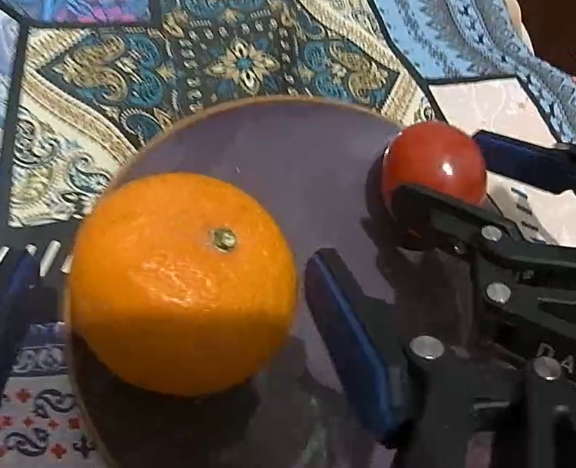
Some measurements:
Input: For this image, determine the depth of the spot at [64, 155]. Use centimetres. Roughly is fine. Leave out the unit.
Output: 17
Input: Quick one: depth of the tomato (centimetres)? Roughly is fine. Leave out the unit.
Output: 17
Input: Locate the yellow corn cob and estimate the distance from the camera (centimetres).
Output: not found
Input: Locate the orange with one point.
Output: [183, 283]
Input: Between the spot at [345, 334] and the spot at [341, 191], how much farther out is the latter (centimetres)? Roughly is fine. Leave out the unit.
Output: 11
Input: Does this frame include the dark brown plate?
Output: yes
